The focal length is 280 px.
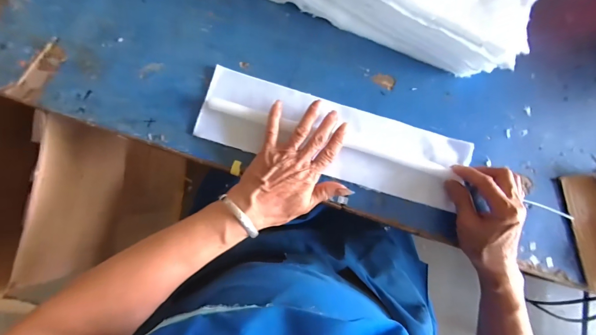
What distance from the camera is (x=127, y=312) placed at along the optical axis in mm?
249

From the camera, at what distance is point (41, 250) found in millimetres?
359

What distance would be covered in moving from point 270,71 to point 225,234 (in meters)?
0.208

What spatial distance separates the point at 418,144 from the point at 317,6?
8.64 inches

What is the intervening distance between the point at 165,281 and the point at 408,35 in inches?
15.23

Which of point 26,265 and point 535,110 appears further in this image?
point 535,110

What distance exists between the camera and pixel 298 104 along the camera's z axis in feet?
1.160

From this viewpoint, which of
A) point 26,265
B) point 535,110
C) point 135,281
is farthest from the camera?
point 535,110

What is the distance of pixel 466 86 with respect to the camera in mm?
385

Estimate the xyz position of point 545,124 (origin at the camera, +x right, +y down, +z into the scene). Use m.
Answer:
(0.343, -0.059, 0.391)

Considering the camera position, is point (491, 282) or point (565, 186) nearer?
point (491, 282)

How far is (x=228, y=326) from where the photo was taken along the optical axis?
0.186 metres

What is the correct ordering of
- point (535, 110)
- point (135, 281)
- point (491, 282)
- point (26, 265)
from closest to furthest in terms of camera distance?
point (135, 281), point (491, 282), point (26, 265), point (535, 110)

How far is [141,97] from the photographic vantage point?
13.16 inches

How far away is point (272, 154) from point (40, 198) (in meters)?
0.296

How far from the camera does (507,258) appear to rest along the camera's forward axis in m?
0.306

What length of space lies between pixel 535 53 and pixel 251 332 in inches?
19.79

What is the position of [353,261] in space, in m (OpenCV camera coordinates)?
(0.084, 0.142, 0.426)

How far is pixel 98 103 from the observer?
32.5 cm

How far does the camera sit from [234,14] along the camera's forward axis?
0.366 meters

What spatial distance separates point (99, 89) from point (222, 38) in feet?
0.512

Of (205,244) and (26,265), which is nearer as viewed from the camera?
(205,244)

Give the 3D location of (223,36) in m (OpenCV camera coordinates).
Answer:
(-0.094, -0.167, 0.360)
